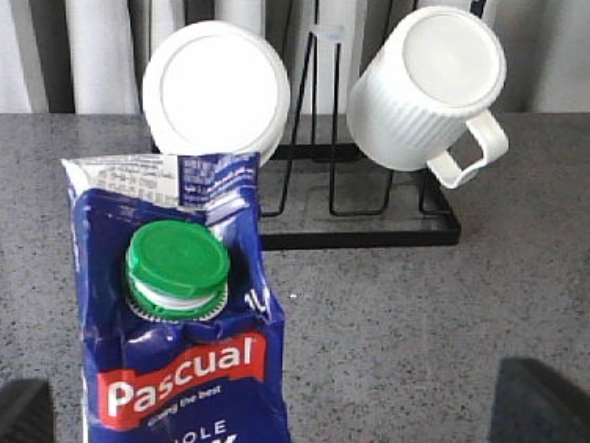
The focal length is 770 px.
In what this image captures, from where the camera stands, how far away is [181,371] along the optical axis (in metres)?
0.229

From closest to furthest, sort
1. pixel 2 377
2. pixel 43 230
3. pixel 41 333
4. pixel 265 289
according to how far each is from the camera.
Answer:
1. pixel 265 289
2. pixel 2 377
3. pixel 41 333
4. pixel 43 230

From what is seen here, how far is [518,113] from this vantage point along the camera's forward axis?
2.471ft

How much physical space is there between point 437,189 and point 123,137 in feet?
0.883

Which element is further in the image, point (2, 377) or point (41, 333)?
point (41, 333)

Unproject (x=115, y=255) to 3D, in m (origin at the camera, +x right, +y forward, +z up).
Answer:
(-0.054, 0.231, -0.010)

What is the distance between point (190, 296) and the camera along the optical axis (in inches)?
8.72

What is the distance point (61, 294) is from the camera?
1.623 ft

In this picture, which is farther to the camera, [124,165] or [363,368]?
[363,368]

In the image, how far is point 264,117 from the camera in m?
0.444

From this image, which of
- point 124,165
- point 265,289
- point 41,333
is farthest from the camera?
point 41,333

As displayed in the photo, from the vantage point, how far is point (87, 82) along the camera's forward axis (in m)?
0.679

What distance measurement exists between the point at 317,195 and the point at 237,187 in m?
0.354

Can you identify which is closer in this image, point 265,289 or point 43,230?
point 265,289

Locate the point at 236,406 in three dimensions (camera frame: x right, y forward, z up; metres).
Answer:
(-0.019, 0.246, -0.059)

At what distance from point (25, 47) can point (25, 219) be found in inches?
6.89

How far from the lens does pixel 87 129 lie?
26.25 inches

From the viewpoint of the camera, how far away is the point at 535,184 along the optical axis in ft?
2.123

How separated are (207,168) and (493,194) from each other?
1.358 ft

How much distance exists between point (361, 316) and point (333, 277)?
0.136 feet

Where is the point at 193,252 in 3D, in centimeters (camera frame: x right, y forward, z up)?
(-3.0, 23.1, -0.9)

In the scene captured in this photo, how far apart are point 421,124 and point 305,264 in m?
0.129

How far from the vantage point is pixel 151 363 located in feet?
0.724
